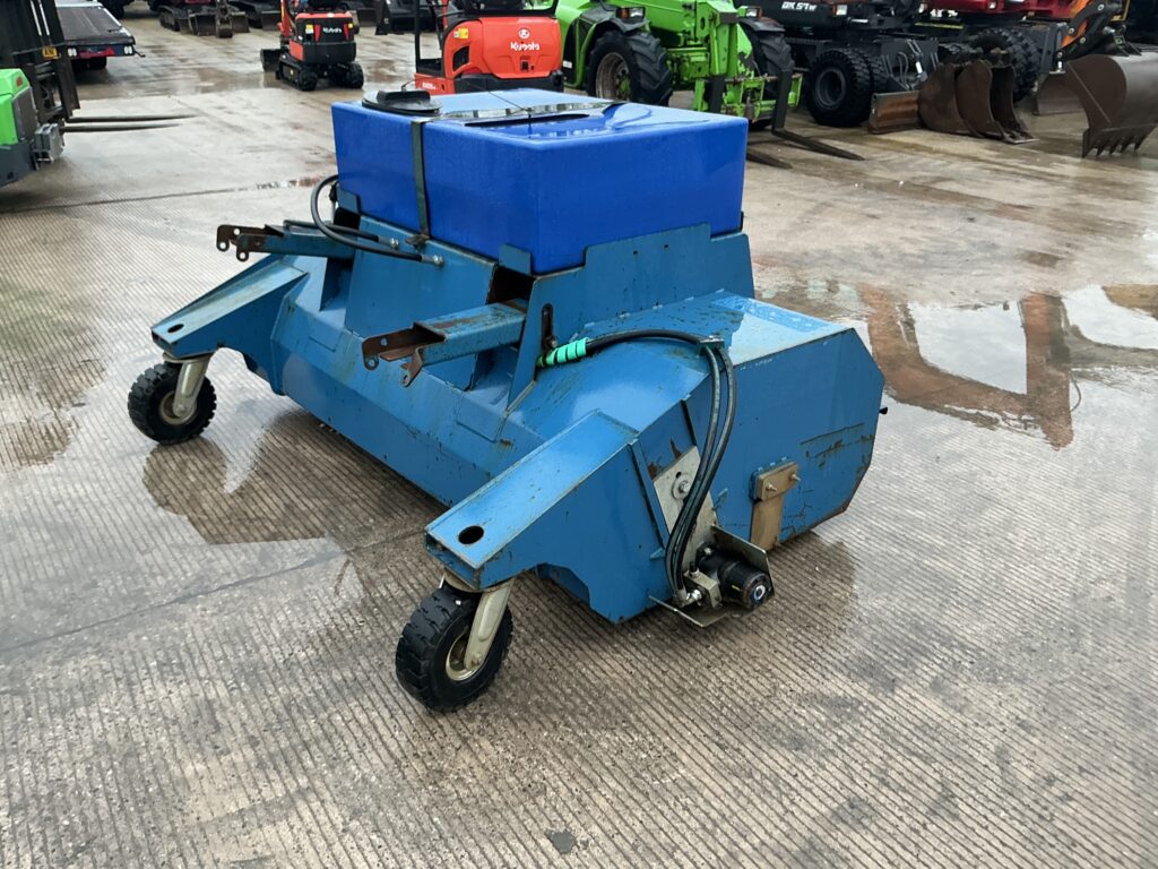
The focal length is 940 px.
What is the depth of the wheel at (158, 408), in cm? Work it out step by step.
Edge pixels: (127, 404), (216, 404)
Physical size: about 33.0 cm
Size in pixels = 216 - 127 = 89 px
Depth = focal length * physical size / size in pixels = 940 * 33.0 / 89 = 348.5 cm
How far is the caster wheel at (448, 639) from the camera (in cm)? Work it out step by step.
Edge pixels: (476, 593), (429, 709)
Physical size: about 29.4 cm
Size in pixels = sqrt((476 - 429)^2 + (709 - 593)^2) = 125 px
Depth = focal length * physical size / size in pixels = 940 * 29.4 / 125 = 221.1 cm
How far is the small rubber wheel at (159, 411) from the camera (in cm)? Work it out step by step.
Edge pixels: (127, 404), (216, 404)
Physical size: about 33.0 cm
Size in pixels = 216 - 127 = 89 px
Depth = focal length * physical size / size in pixels = 940 * 33.0 / 89 = 348.5 cm
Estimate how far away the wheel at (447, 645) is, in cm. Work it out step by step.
Edge pixels: (475, 593), (428, 709)
Physical size: about 29.4 cm
Size in pixels = sqrt((475 - 428)^2 + (709 - 593)^2) = 125 px
Depth = focal length * physical size / size in pixels = 940 * 29.4 / 125 = 221.1 cm
